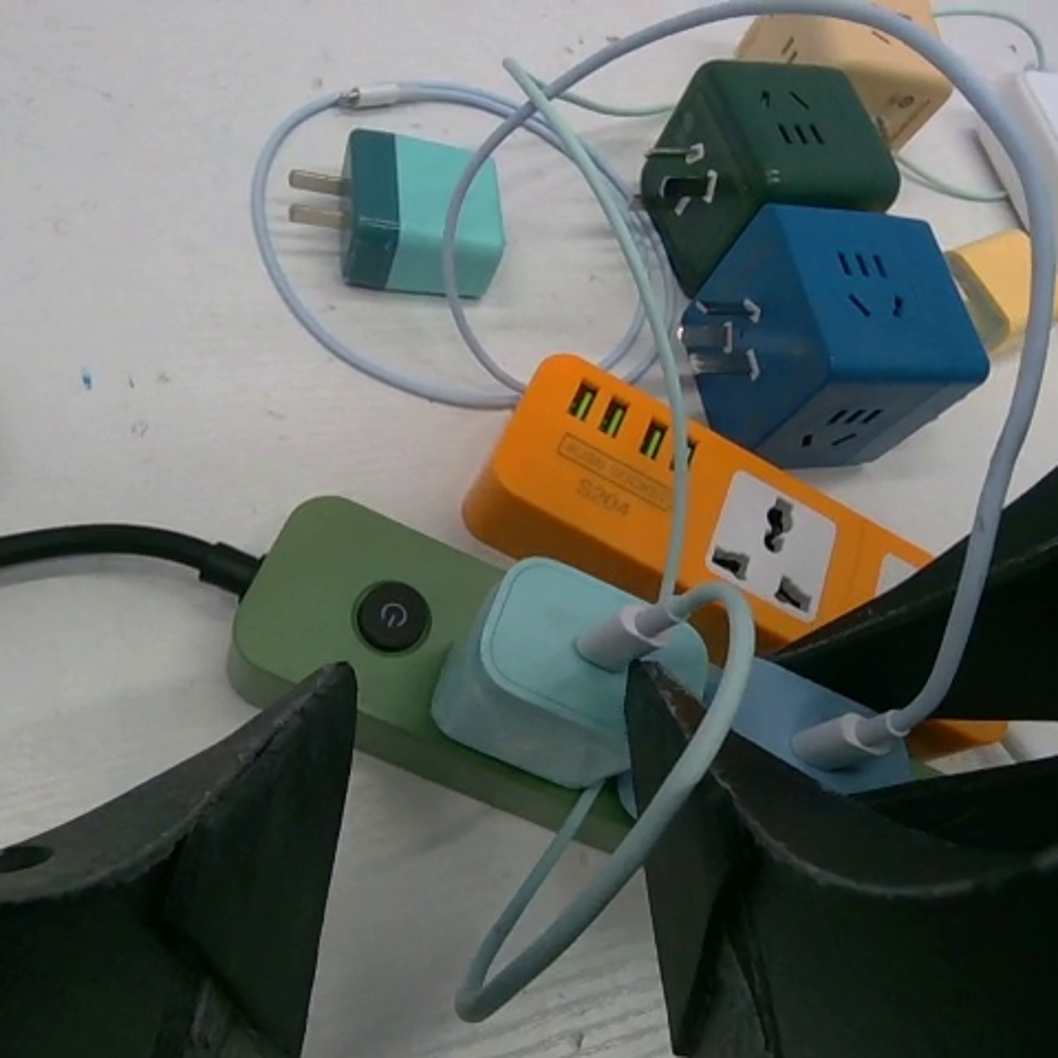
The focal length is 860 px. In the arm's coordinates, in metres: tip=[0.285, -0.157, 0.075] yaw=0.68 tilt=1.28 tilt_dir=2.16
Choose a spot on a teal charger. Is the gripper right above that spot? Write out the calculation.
Teal charger: at (519, 695)
Where the gripper would land: (493, 677)
Error right in the picture ≈ 0.004 m
Error up in the picture ≈ -0.003 m
Picture right, in the arm's axes = (cos(yaw), sin(yaw)) = (cos(0.68), sin(0.68)) = (0.778, 0.629)
Picture up, in the arm's axes = (-sin(yaw), cos(yaw)) = (-0.629, 0.778)
Move = error right × picture right + error up × picture up = 0.004 × (0.778, 0.629) + (-0.003) × (-0.629, 0.778) = (0.005, 0.000) m
New position = tip + move = (0.285, -0.157) + (0.005, 0.000) = (0.290, -0.157) m
Length of the move = √(0.005² + 0.000²) = 0.005 m
Lined up (within 0.02 m)? 0.005 < 0.02, so yes
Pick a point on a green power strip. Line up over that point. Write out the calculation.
Green power strip: at (338, 560)
Where the gripper would land: (493, 677)
Error right in the picture ≈ -0.027 m
Error up in the picture ≈ 0.036 m
Picture right, in the arm's axes = (cos(yaw), sin(yaw)) = (cos(0.68), sin(0.68)) = (0.778, 0.629)
Picture up, in the arm's axes = (-sin(yaw), cos(yaw)) = (-0.629, 0.778)
Move = error right × picture right + error up × picture up = -0.027 × (0.778, 0.629) + 0.036 × (-0.629, 0.778) = (-0.044, 0.011) m
New position = tip + move = (0.285, -0.157) + (-0.044, 0.011) = (0.241, -0.146) m
Length of the move = √((-0.044)² + 0.011²) = 0.045 m
Lined up to begin with (within 0.02 m)? 0.045 ≥ 0.02, so no
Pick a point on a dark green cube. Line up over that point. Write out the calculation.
Dark green cube: at (759, 133)
Where the gripper would land: (493, 677)
Error right in the picture ≈ 0.083 m
Error up in the picture ≈ 0.177 m
Picture right, in the arm's axes = (cos(yaw), sin(yaw)) = (cos(0.68), sin(0.68)) = (0.778, 0.629)
Picture up, in the arm's axes = (-sin(yaw), cos(yaw)) = (-0.629, 0.778)
Move = error right × picture right + error up × picture up = 0.083 × (0.778, 0.629) + 0.177 × (-0.629, 0.778) = (-0.047, 0.190) m
New position = tip + move = (0.285, -0.157) + (-0.047, 0.190) = (0.238, 0.033) m
Length of the move = √((-0.047)² + 0.190²) = 0.196 m
Lined up to begin with (within 0.02 m)? 0.196 ≥ 0.02, so no
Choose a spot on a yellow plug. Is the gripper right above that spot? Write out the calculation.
Yellow plug: at (902, 87)
Where the gripper would land: (493, 677)
Error right in the picture ≈ 0.151 m
Error up in the picture ≈ 0.231 m
Picture right, in the arm's axes = (cos(yaw), sin(yaw)) = (cos(0.68), sin(0.68)) = (0.778, 0.629)
Picture up, in the arm's axes = (-sin(yaw), cos(yaw)) = (-0.629, 0.778)
Move = error right × picture right + error up × picture up = 0.151 × (0.778, 0.629) + 0.231 × (-0.629, 0.778) = (-0.028, 0.275) m
New position = tip + move = (0.285, -0.157) + (-0.028, 0.275) = (0.257, 0.118) m
Length of the move = √((-0.028)² + 0.275²) = 0.276 m
Lined up (within 0.02 m)? 0.276 ≥ 0.02, so no
